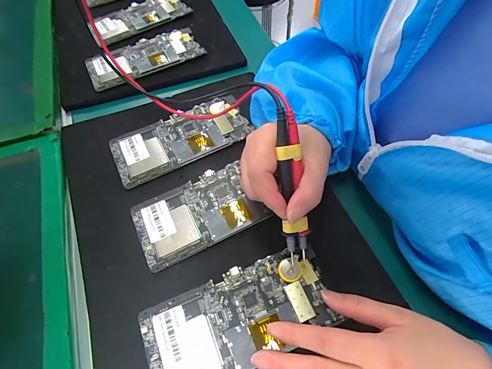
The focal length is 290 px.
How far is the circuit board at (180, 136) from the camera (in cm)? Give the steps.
Edge pixels: (116, 166), (240, 112)
Real size ≈ 15.5 cm
Apparent size = √((240 − 116)² + (166 − 112)²) = 135 px
Distance = focal length × real size / apparent size = 290 × 15.5 / 135 = 33.3 cm
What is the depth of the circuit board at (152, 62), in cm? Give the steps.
Edge pixels: (89, 77), (194, 40)
Real size ≈ 16.2 cm
Apparent size = √((194 − 89)² + (77 − 40)²) = 111 px
Distance = focal length × real size / apparent size = 290 × 16.2 / 111 = 42.3 cm
